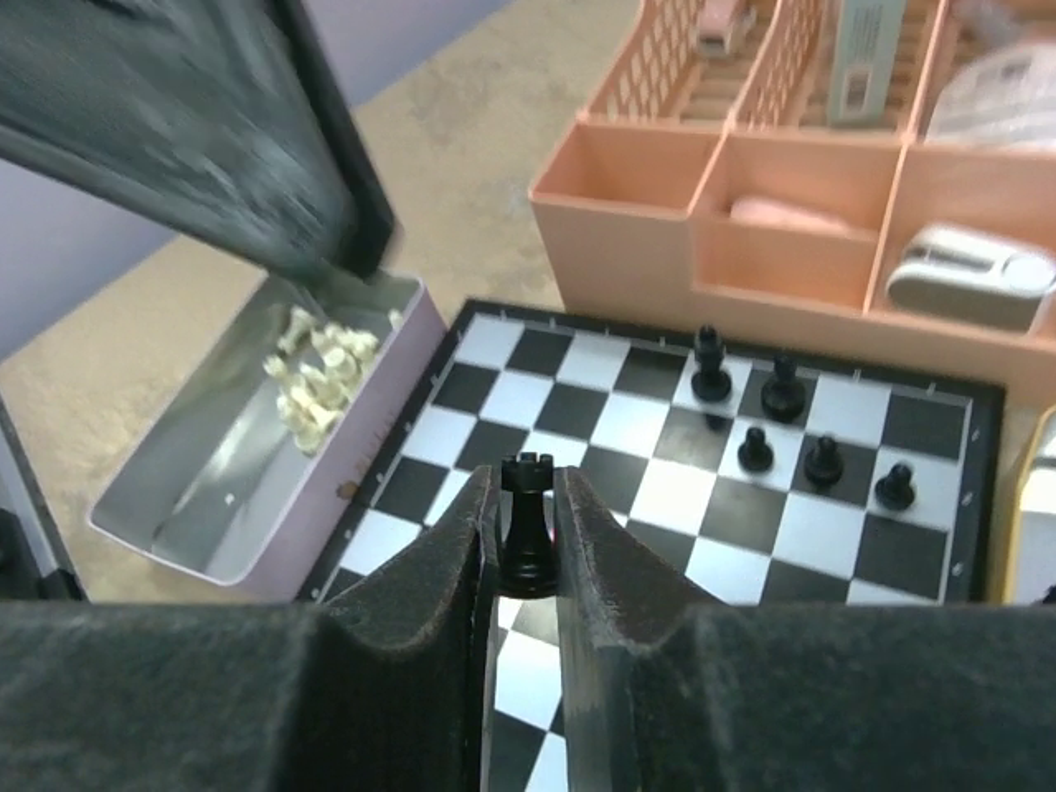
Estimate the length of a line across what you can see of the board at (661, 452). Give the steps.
Physical size ≈ 28.4 cm
Edge pixels: (383, 449), (995, 456)
Size in the image = √((995 − 383)² + (456 − 449)²) = 612 px
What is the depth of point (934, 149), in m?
0.306
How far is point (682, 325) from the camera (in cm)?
38.0
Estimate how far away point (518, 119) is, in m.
0.549
